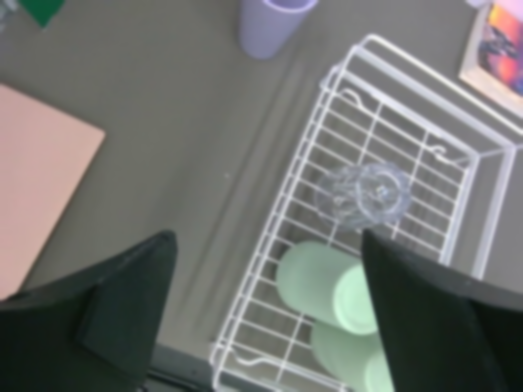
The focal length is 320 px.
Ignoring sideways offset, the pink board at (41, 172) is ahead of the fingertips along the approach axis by 7 inches.
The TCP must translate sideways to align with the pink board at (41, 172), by 10 inches to the left.
